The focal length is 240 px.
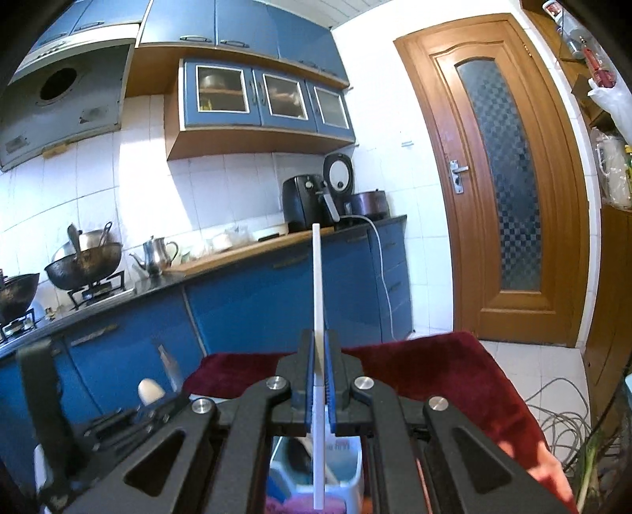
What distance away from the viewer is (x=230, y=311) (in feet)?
2.164

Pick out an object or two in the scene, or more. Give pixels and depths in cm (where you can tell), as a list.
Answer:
- white chopstick (318, 285)
- black air fryer (304, 205): 110.8 cm
- holder (347, 473)
- blue kitchen counter (237, 293): 67.7 cm
- metal kettle (156, 253): 82.8 cm
- wok (83, 261)

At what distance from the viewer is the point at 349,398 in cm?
7.5

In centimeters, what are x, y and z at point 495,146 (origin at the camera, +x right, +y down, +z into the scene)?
(90.1, -64.7, 84.1)

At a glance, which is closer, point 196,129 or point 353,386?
point 353,386

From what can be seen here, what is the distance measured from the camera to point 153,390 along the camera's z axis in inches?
7.12

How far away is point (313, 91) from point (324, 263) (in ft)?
3.438

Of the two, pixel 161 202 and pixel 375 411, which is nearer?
pixel 375 411

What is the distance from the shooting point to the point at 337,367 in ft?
0.293

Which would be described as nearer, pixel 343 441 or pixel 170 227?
pixel 343 441

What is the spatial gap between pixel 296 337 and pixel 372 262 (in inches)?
21.18

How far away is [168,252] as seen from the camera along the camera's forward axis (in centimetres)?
88.3

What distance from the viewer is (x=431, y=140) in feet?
3.498

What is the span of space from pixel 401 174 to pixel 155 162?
4.370 ft

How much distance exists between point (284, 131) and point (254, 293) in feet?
2.663

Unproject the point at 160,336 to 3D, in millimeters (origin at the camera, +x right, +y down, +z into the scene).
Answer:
(-402, 159, 514)

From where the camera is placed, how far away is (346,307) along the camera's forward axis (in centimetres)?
102.4

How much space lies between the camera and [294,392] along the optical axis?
76 mm
